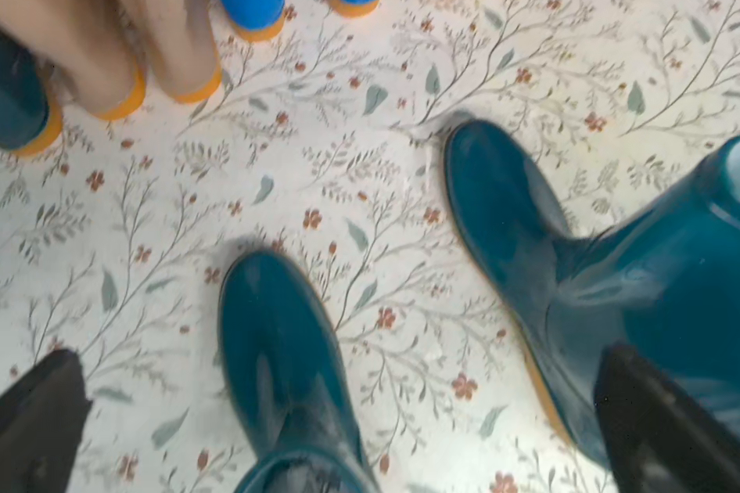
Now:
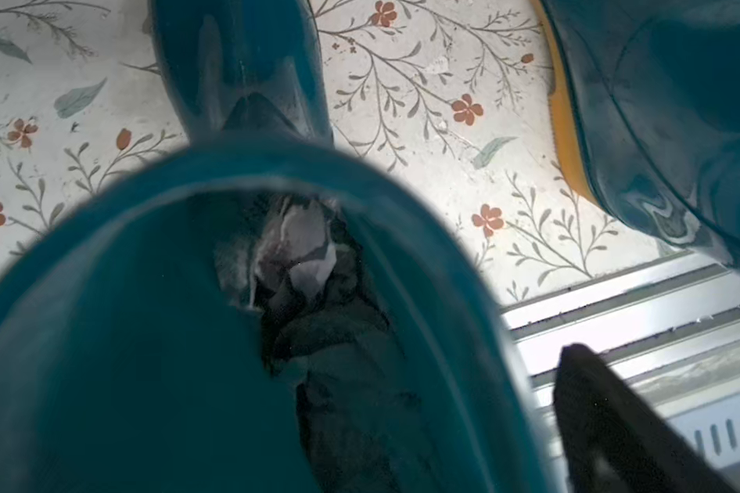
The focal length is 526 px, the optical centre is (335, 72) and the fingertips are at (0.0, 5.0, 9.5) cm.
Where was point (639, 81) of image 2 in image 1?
[563, 349]
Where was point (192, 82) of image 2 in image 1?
[253, 406]
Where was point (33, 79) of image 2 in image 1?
[135, 418]
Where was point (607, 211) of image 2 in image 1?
[594, 461]
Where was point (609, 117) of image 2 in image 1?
[559, 379]
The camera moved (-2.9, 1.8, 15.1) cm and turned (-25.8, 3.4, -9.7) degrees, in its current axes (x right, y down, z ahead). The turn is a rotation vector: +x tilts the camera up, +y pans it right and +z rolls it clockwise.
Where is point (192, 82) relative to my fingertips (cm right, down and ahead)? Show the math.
In image 1: (253, 406)
Lens distortion: small, but non-square pixels can throw off triangulation
Depth by eye ≈ 25.5 cm
Right of the camera = (x - centre x) · depth / focal length = (192 - 335) · 25.5 / 526 = -6.9 cm
Down from the camera = (y - centre y) · depth / focal length = (82 - 72) · 25.5 / 526 = 0.5 cm
From the fingertips = (right, down, depth) - fingertips = (-6.9, 0.5, 25.5) - (0.0, 5.0, 9.5) = (-6.9, -4.5, 16.0) cm
Between the fingers? no
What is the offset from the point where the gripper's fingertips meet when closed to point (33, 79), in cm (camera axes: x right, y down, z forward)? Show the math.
In image 1: (135, 418)
Lens distortion: small
With the camera's turn undone = (135, 418) rotated by (25.8, -3.4, 9.7) degrees = (101, 113)
Shift in x = 101 - 33 = 68 px
Pixels from centre = 101 - 335 = -234 px
Depth = (focal length · move right - pixels from centre · move ahead) / shift = (526 · (-2.9) - (-234) · 15.1) / 68 = (-1525.4 - (-3533.4)) / 68 = 2008 / 68 = 29.5 cm
Right of the camera = (x - centre x) · depth / focal length = (33 - 335) · 29.5 / 526 = -16.9 cm
Down from the camera = (y - centre y) · depth / focal length = (79 - 72) · 29.5 / 526 = 0.4 cm
From the fingertips = (right, down, depth) - fingertips = (-16.9, 0.4, 29.5) - (0.0, 5.0, 9.5) = (-16.9, -4.6, 20.0) cm
Between the fingers? no
